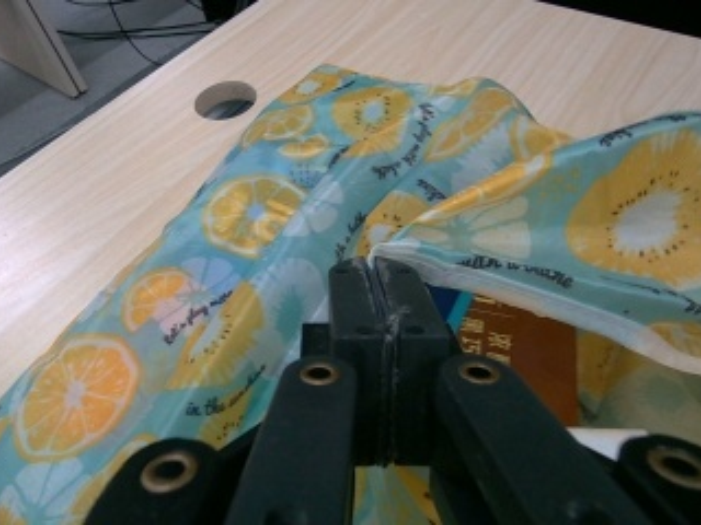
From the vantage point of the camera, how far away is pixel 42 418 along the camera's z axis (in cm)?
17.8

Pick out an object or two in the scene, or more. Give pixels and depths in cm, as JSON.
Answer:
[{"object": "bag", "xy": [651, 217], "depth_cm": 15.8}]

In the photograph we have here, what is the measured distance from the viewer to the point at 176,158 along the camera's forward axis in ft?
1.102

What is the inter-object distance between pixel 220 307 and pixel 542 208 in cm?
12.6

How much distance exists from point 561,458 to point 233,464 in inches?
1.62

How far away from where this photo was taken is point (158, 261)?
0.216m

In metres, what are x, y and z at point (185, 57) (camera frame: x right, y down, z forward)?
(-0.148, -0.183, 0.417)

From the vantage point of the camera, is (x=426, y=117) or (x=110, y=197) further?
(x=110, y=197)

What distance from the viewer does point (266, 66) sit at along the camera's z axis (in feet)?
1.310

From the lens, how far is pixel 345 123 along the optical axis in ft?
0.890

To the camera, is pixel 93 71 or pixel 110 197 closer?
pixel 110 197

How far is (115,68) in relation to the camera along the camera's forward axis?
1.525m

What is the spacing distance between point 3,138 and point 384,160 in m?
1.613

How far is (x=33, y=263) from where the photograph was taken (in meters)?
0.286

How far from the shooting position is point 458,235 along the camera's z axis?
0.511 feet

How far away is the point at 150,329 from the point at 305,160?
0.112 m

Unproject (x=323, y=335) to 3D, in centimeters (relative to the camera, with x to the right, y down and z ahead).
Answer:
(-0.6, 1.6, 10.2)

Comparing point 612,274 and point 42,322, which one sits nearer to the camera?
point 612,274
